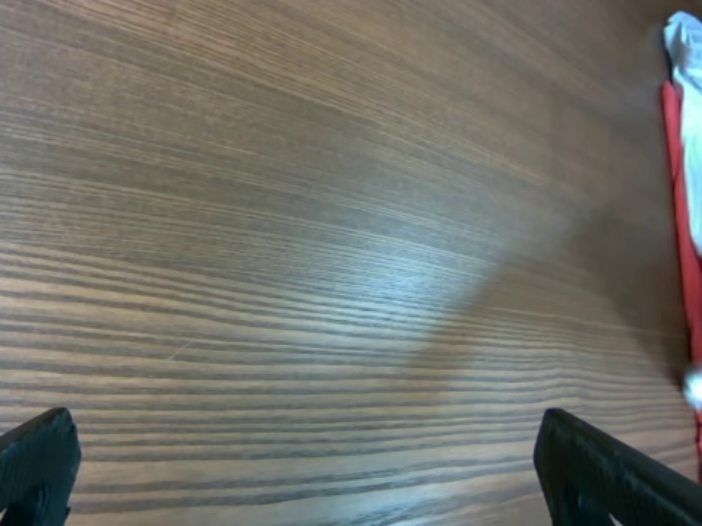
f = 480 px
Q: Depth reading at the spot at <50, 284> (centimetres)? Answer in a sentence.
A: The spot at <50, 284> sits about 20.2 centimeters away.
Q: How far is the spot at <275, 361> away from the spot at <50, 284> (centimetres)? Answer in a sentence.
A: The distance is about 12.1 centimeters.
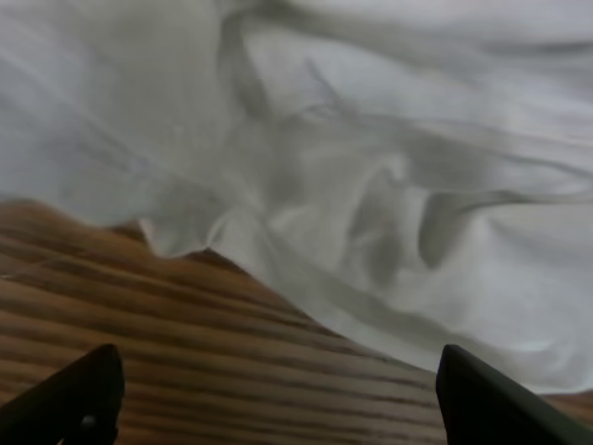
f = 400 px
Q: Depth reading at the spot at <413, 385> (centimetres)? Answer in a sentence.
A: The spot at <413, 385> sits about 15.6 centimeters away.
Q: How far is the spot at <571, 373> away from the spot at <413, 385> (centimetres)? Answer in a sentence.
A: The distance is about 8.4 centimeters.
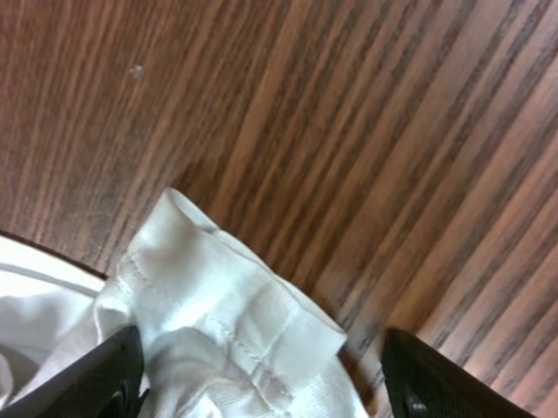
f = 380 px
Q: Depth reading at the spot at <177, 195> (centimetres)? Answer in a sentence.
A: The spot at <177, 195> sits about 9.0 centimeters away.
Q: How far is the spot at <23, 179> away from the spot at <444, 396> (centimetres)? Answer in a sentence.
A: The distance is about 10.7 centimeters.
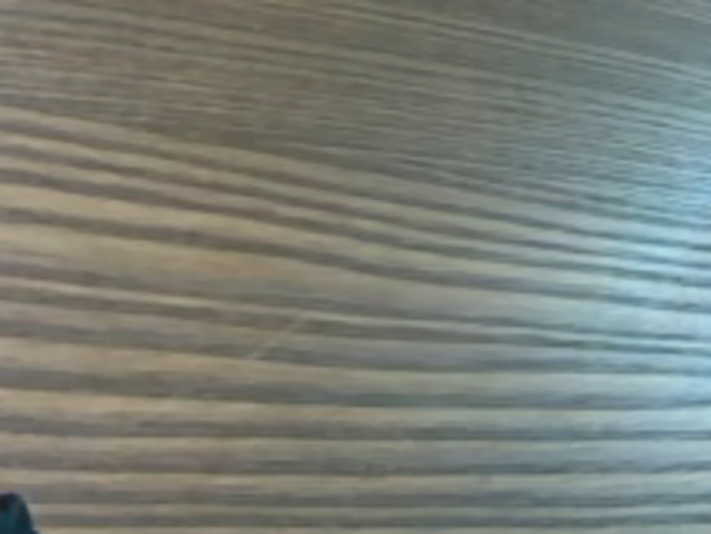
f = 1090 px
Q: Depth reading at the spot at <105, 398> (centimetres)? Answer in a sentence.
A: The spot at <105, 398> sits about 23.8 centimeters away.
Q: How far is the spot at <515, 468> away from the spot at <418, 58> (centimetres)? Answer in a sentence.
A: The distance is about 10.4 centimeters.
